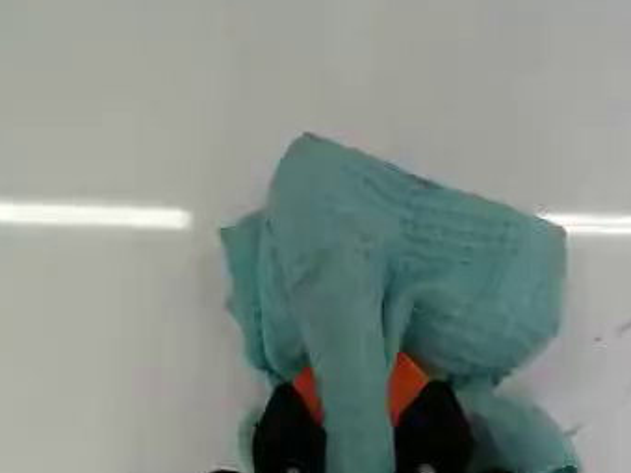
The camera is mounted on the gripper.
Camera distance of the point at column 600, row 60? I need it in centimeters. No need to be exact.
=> 26cm
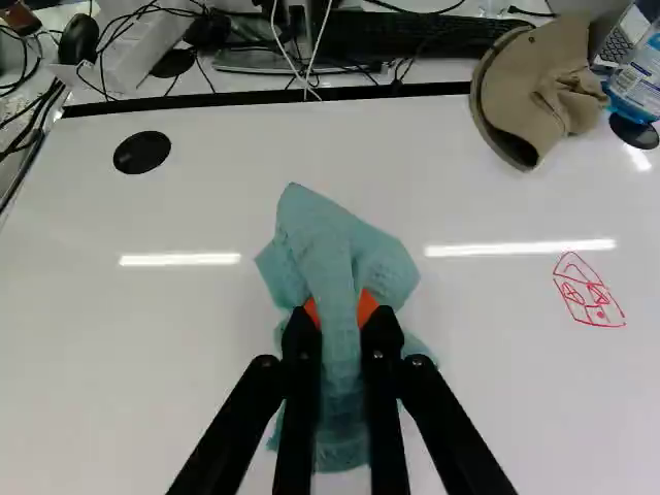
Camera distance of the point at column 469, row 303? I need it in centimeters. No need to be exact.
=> 30cm
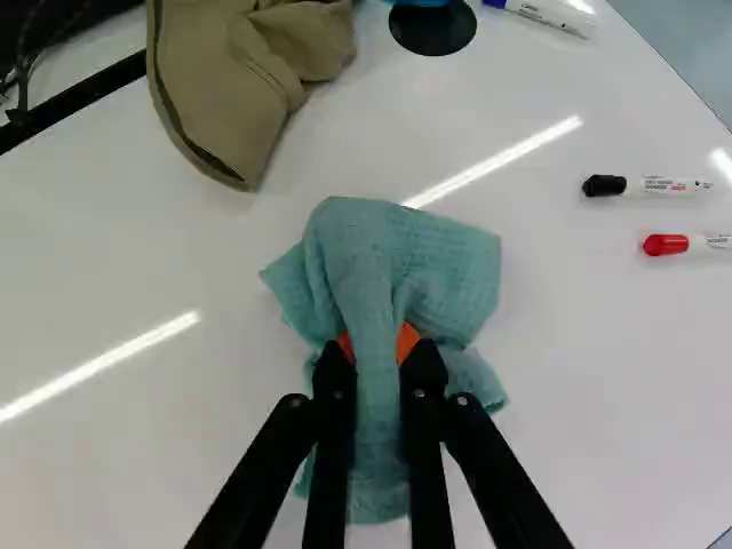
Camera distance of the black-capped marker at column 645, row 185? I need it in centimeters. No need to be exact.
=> 23cm
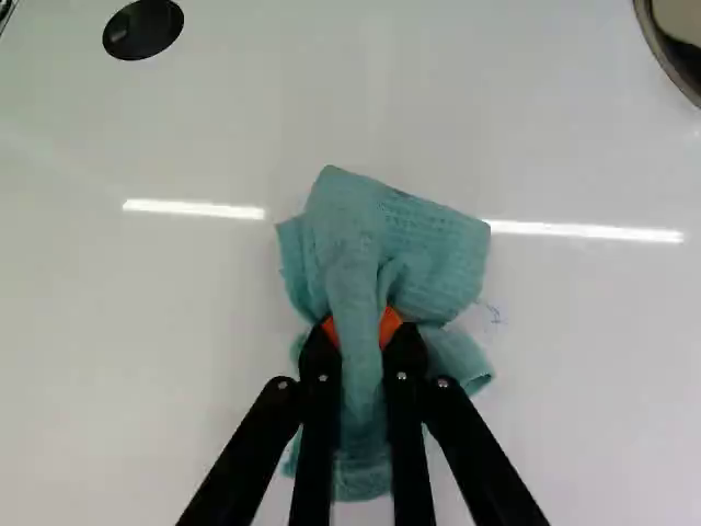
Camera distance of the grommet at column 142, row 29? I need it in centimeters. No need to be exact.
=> 27cm
